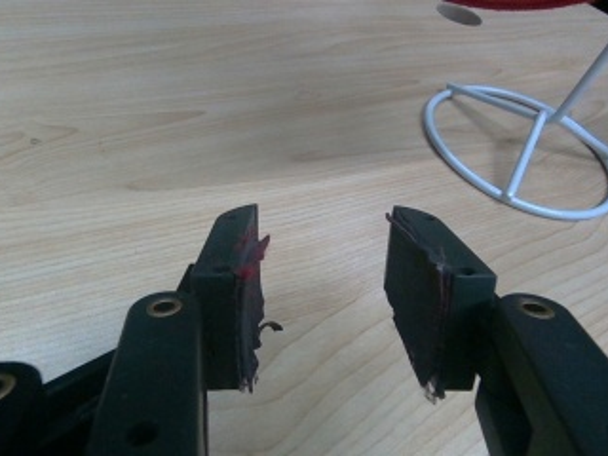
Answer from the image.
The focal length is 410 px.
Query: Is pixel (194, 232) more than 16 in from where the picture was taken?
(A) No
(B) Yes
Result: (A) No
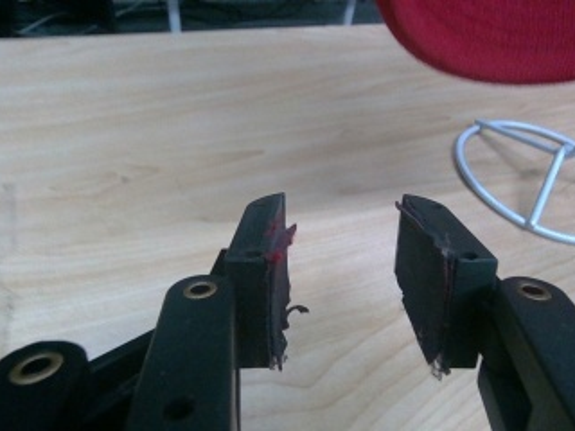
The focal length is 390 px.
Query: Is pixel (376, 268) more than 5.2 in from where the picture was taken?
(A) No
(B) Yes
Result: (B) Yes
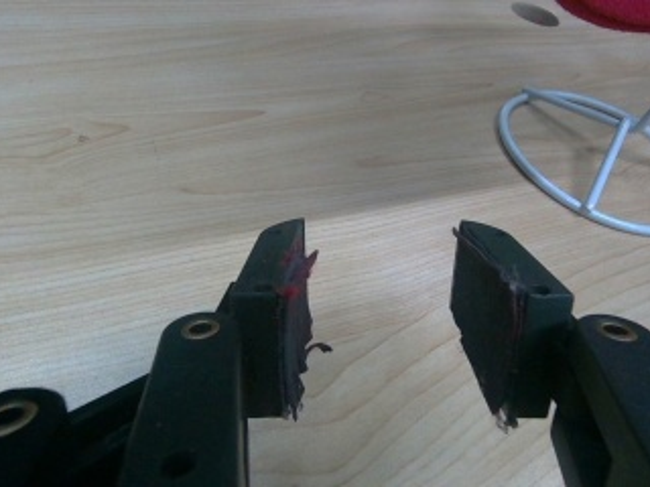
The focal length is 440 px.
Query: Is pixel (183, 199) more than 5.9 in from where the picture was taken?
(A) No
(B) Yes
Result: (B) Yes
